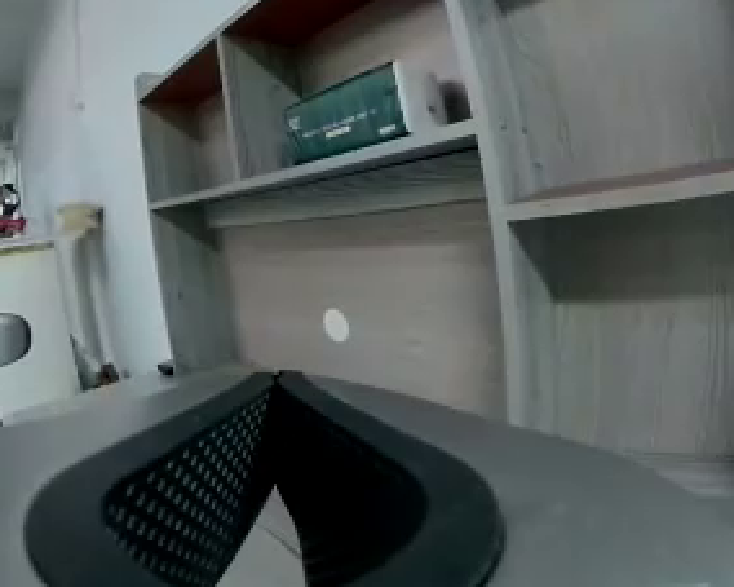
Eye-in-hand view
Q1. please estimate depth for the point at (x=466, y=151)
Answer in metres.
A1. 0.389 metres.

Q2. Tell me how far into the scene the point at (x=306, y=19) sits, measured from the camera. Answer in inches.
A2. 16.3 inches.

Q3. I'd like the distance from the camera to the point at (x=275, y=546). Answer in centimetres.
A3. 52.0 centimetres.

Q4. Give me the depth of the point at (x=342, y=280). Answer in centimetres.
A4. 55.4 centimetres.

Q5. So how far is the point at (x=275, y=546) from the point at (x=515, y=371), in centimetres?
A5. 43.2 centimetres.

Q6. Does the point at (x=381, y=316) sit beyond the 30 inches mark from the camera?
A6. No.

